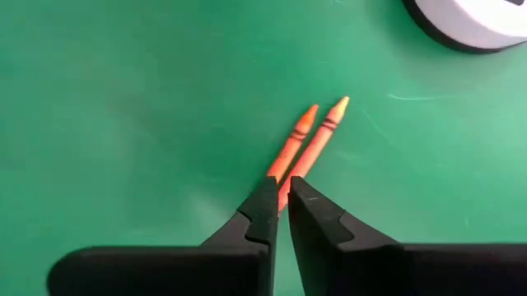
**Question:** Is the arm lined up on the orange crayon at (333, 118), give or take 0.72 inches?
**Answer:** No.

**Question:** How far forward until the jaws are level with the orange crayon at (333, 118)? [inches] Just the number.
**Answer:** 2.7

